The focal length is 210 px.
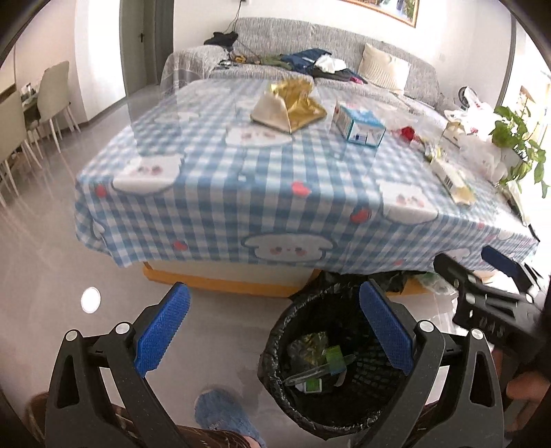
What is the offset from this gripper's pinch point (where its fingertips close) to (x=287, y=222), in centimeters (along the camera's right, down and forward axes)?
(1.7, -3.9, 12.3)

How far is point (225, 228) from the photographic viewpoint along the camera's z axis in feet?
0.869

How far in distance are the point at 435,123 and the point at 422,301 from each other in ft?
2.460

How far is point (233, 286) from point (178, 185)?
30.5 centimetres

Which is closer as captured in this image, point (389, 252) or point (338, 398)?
point (389, 252)

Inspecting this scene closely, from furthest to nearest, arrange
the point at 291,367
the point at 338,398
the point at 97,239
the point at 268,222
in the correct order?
the point at 291,367 > the point at 338,398 > the point at 97,239 > the point at 268,222

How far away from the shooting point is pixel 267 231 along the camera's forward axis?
0.267 m

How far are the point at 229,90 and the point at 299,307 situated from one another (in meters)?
0.559

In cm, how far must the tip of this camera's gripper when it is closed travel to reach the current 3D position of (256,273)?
30.3

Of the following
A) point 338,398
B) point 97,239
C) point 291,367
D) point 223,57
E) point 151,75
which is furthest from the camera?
point 151,75

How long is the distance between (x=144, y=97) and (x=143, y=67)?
75.4cm

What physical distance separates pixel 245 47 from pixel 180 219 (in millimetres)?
1714

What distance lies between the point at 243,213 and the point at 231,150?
0.091m

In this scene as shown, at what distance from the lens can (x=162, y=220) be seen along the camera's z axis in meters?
0.254

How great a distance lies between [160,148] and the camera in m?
0.265

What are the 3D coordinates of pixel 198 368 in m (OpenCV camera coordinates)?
(-0.207, 0.392, 0.461)

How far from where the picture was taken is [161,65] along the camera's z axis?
2.336 meters

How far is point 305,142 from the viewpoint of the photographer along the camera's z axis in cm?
30.1

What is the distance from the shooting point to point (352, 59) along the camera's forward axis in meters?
1.245

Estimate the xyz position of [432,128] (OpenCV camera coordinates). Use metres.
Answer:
(0.599, -0.371, 0.570)

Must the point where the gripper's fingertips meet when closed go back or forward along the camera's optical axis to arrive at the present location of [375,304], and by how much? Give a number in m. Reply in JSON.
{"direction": "back", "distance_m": 0.041}

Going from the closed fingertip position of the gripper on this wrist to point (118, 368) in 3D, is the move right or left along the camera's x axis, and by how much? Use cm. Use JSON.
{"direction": "left", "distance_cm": 4.9}

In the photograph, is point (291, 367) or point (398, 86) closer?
point (291, 367)

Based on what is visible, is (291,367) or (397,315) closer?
(397,315)

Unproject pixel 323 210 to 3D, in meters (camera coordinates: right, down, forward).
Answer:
(0.057, -0.018, 0.236)

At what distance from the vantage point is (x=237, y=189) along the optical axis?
221 millimetres

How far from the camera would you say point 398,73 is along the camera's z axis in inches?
46.18
